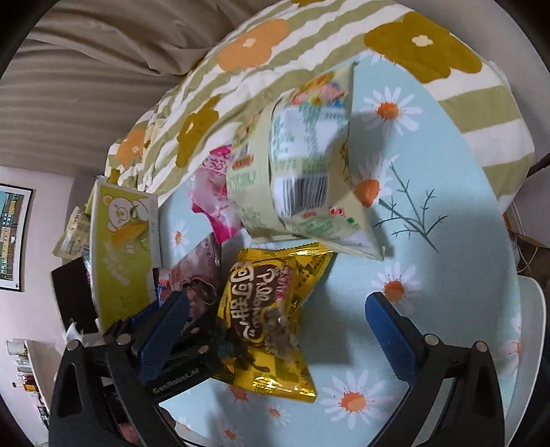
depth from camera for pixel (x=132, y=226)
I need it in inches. I'd say 10.4 in.
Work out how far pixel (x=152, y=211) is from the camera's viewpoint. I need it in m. The camera is 0.307 m from pixel (x=152, y=211).
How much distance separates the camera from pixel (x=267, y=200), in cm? Pixel (x=267, y=200) sits about 10.8 cm away.
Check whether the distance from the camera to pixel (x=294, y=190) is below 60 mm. no
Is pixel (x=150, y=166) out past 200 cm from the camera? no
